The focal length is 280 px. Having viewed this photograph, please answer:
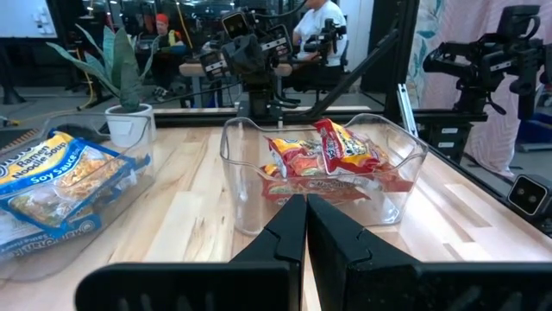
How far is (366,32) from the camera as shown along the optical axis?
14.253ft

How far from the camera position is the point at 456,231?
0.37 meters

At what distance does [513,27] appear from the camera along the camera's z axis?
67.1 centimetres

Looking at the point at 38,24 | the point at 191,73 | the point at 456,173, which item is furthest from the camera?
the point at 38,24

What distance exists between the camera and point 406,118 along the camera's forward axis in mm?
764

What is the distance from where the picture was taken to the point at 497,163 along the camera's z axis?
10.679 ft

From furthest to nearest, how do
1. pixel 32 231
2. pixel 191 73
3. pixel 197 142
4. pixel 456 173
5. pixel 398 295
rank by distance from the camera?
1. pixel 191 73
2. pixel 197 142
3. pixel 456 173
4. pixel 32 231
5. pixel 398 295

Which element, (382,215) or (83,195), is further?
(382,215)

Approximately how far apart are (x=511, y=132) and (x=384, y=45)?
125.66 inches

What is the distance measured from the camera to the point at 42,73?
408.7 cm

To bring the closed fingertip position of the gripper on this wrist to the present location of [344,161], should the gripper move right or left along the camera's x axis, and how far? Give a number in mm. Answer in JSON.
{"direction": "right", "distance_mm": 67}

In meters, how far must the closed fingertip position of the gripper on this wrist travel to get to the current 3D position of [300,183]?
0.23

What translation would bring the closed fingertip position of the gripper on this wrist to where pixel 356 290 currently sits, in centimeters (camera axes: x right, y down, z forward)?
(0.6, 0.8, -5.3)

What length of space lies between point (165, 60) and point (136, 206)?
12.682 ft

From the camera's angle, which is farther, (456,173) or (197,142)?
(197,142)

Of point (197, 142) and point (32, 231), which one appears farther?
point (197, 142)

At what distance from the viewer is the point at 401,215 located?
1.276 ft

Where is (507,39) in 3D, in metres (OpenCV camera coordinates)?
(0.571, -0.298, 0.690)

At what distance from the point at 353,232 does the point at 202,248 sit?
1.014ft

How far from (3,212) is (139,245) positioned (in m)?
0.14

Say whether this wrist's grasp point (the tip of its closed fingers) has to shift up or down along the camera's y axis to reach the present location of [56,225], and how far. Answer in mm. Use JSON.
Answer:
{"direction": "down", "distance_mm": 49}

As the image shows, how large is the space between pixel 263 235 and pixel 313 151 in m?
0.33

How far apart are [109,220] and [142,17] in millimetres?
4171

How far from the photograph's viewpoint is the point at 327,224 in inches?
3.07

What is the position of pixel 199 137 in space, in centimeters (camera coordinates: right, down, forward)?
(-20.1, -5.4, 71.1)

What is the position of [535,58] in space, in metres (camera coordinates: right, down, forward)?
(0.611, -0.240, 0.661)

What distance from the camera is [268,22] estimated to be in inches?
23.88
